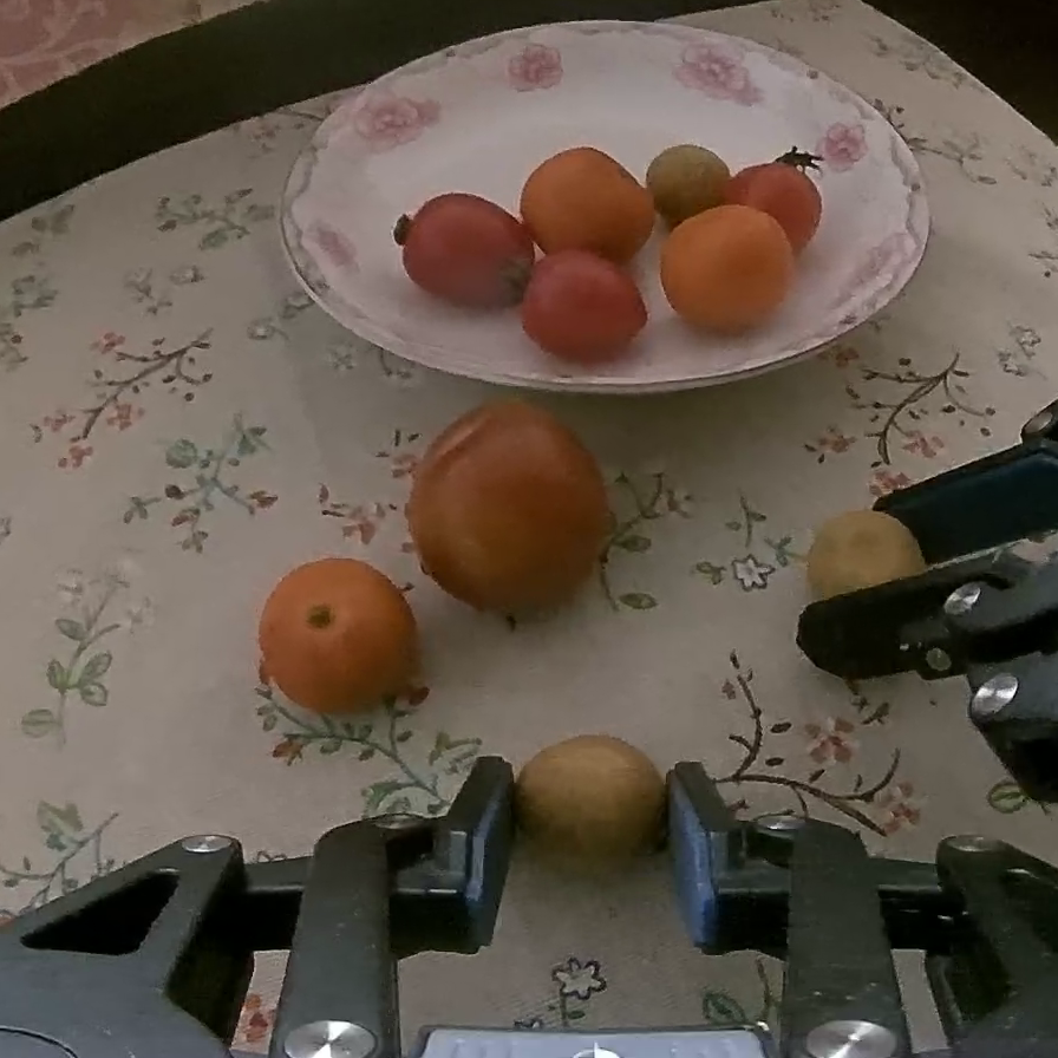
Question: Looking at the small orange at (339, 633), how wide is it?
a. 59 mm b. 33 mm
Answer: b.

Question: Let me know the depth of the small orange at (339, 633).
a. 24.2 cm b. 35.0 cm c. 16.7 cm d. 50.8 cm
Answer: c.

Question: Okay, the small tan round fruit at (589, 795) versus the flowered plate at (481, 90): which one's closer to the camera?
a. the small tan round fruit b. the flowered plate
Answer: a.

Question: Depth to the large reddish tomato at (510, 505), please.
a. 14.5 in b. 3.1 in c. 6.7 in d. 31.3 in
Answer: c.

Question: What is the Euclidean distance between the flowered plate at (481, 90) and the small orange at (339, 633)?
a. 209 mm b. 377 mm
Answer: a.

